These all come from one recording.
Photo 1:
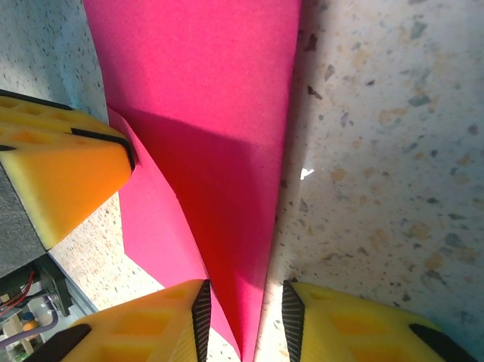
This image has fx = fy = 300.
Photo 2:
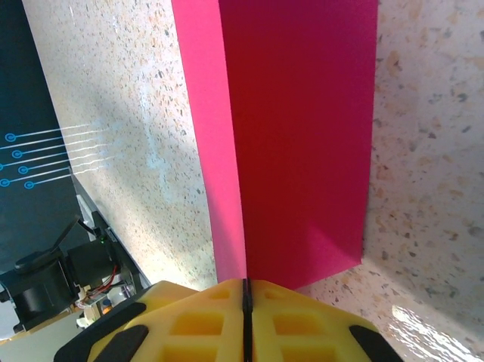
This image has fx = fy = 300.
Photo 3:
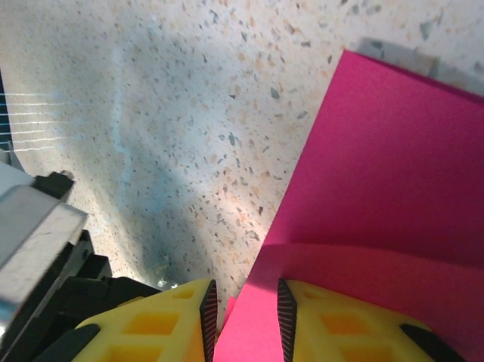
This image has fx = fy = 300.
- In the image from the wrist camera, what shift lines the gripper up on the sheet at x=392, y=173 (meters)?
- Translate 0.032 metres right and 0.045 metres up.
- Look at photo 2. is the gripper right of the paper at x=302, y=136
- no
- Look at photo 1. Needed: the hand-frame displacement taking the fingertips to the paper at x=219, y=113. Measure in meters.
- Approximately 0.008 metres left, 0.053 metres up and 0.016 metres forward.
